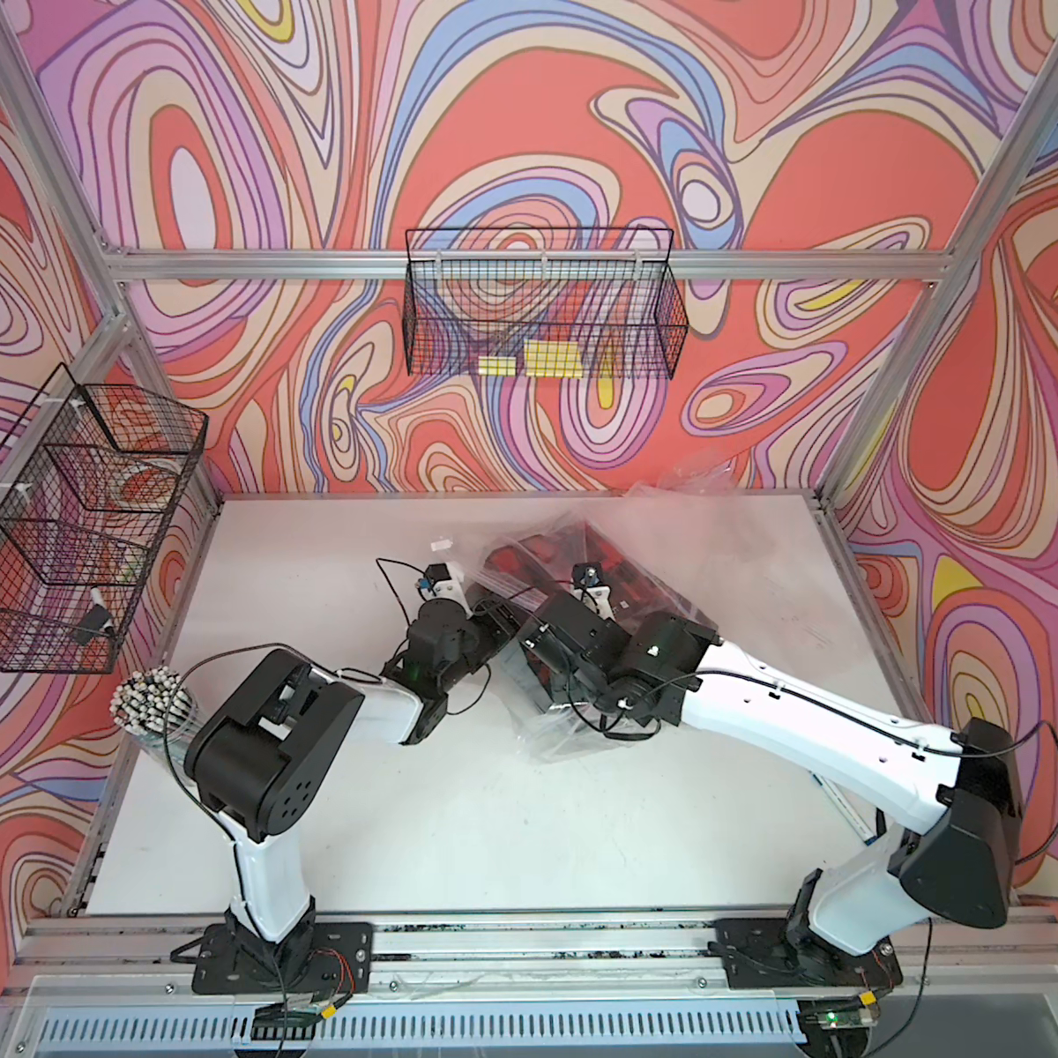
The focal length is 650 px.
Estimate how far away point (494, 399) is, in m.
1.12
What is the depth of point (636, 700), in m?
0.51
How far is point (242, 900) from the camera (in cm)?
59.5
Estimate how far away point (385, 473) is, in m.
1.23
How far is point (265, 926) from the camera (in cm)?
61.3
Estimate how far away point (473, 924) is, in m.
0.78
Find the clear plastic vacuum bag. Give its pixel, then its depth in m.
(593, 625), 0.578 m
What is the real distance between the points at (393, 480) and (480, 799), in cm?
62.7
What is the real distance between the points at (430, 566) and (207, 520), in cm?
60.4
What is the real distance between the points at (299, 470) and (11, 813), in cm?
68.9
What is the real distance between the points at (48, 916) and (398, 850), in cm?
43.9
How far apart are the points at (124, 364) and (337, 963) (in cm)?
89.1
